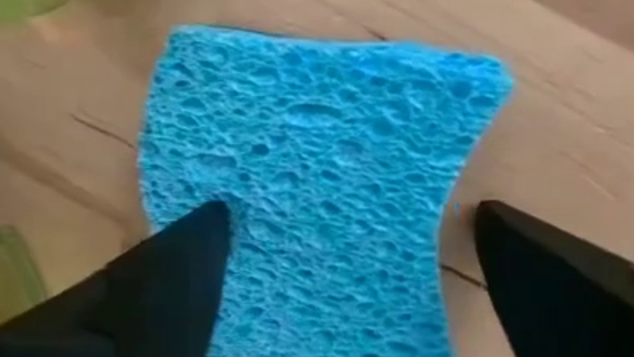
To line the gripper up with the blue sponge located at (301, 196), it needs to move 1.2 cm left.
